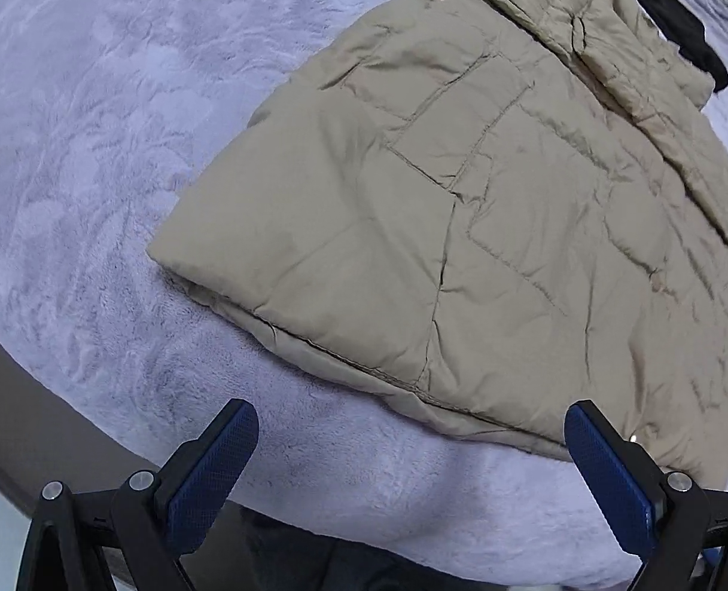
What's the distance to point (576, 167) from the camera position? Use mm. 217mm
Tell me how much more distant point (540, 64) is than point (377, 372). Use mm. 102mm
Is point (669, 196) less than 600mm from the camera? yes
